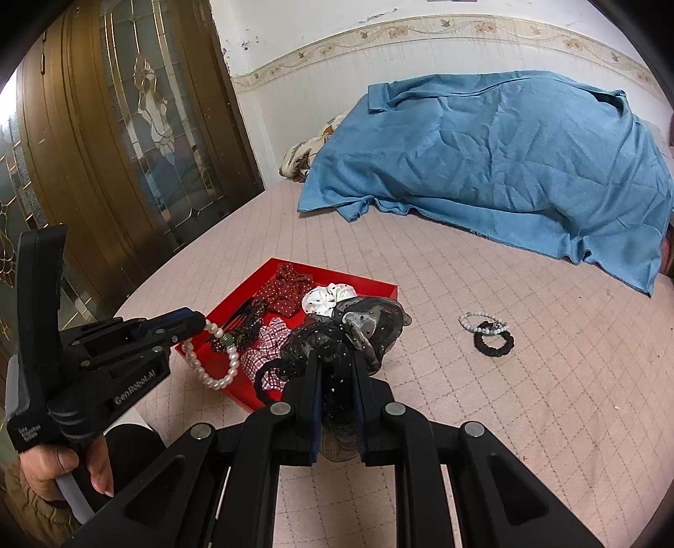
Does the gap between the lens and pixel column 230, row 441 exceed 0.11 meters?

no

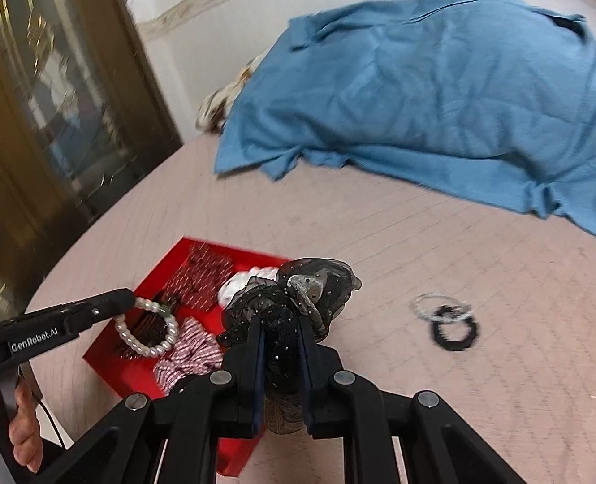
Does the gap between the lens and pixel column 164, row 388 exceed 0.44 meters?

no

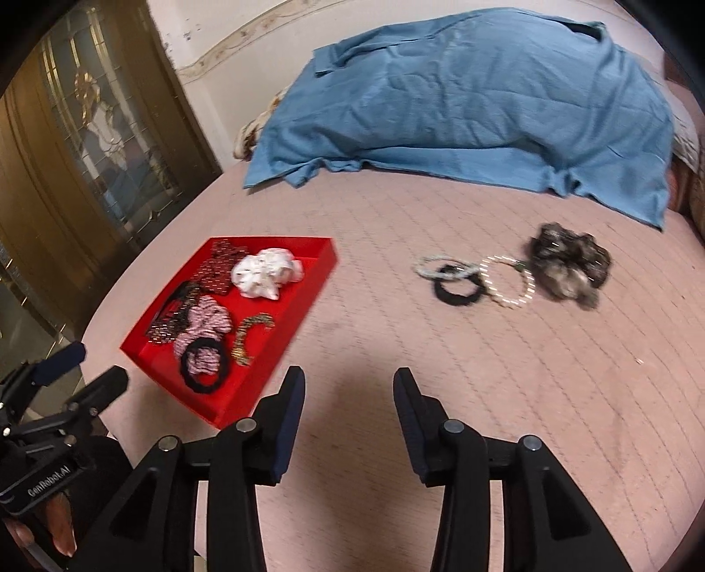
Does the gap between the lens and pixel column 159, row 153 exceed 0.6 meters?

yes

